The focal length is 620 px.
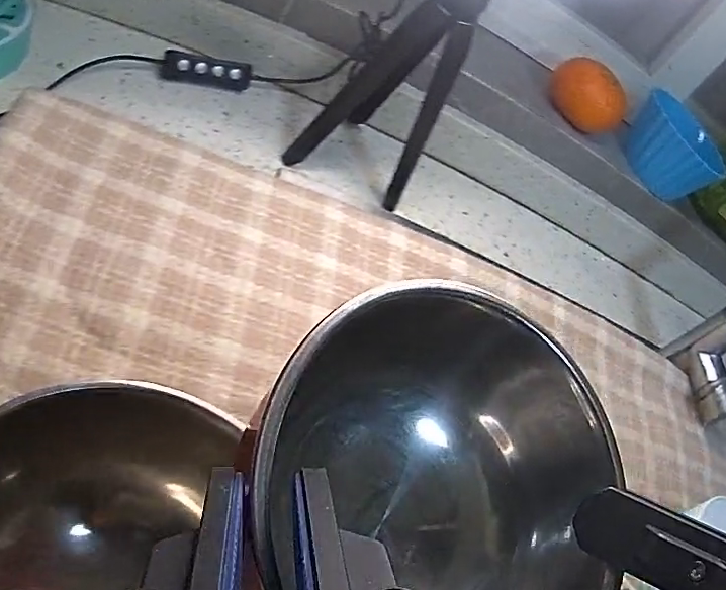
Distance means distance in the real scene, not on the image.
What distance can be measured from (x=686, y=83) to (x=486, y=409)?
0.60 m

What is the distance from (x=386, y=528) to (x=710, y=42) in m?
0.64

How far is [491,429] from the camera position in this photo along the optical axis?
0.598 feet

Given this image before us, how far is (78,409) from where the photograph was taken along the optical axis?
18.6cm

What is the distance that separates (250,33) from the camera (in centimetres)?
45.7

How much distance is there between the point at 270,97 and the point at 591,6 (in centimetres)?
35.6

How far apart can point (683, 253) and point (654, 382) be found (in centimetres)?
21.0

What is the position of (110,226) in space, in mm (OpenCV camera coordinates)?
(-131, -37, 305)

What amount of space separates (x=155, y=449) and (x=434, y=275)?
0.25m

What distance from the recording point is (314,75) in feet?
1.60

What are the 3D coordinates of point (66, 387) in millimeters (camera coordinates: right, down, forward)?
(-94, 29, 180)

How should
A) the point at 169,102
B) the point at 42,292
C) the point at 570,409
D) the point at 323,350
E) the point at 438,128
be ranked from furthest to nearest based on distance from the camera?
the point at 438,128 → the point at 169,102 → the point at 42,292 → the point at 570,409 → the point at 323,350

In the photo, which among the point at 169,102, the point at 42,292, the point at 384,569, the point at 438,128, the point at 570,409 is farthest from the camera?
the point at 438,128

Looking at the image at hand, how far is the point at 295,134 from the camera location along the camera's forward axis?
0.47 meters

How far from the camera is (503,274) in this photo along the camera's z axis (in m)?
0.45

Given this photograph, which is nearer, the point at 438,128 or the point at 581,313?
the point at 581,313

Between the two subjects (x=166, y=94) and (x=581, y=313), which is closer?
(x=166, y=94)

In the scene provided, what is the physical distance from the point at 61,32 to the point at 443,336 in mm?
407

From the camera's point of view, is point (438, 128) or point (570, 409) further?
point (438, 128)

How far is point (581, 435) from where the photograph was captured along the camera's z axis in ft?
0.56

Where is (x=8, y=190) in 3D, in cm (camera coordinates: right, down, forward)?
(-17.7, -5.6, 27.5)

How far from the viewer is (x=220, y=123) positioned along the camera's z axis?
436 millimetres

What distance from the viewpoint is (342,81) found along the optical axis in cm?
49.2
